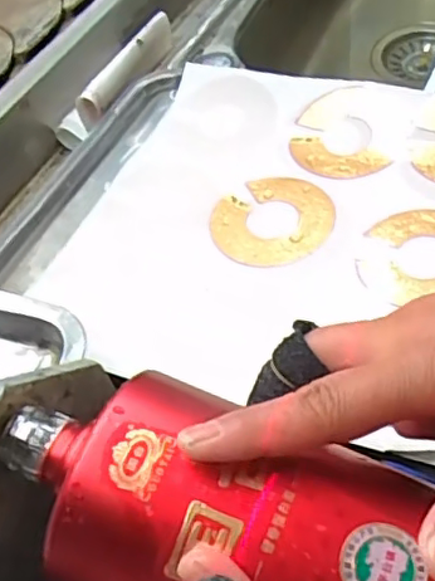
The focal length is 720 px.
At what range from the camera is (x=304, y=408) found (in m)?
0.225

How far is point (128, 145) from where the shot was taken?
22.22 inches

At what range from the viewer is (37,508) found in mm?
280

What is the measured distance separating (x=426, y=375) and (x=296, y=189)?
0.292 metres

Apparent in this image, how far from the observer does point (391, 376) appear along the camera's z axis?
0.753 feet

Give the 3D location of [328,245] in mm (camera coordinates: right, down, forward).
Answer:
(74, -29, 464)

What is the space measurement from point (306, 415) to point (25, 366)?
0.210 m

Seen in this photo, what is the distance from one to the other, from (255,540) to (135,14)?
0.584 m

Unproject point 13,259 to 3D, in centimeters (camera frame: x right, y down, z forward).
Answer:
(-13.8, -2.1, 50.1)

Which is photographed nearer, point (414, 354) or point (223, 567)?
point (223, 567)

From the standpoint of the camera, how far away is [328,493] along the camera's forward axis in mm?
225

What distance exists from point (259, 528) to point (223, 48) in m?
0.520

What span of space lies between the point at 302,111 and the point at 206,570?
40.8 centimetres

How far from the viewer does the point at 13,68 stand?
64.0 centimetres

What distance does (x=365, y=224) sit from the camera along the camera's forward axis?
0.471 m

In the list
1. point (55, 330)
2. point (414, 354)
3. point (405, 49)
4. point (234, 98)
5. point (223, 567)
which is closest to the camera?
point (223, 567)

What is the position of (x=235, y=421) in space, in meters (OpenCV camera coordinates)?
(0.006, 0.041, 0.223)

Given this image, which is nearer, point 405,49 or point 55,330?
point 55,330

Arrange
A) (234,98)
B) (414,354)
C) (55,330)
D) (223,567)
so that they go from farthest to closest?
(234,98) → (55,330) → (414,354) → (223,567)

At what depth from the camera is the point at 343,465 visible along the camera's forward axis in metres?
0.244

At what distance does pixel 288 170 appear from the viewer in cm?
51.8

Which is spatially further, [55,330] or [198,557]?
[55,330]

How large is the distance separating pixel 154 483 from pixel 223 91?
0.421 metres
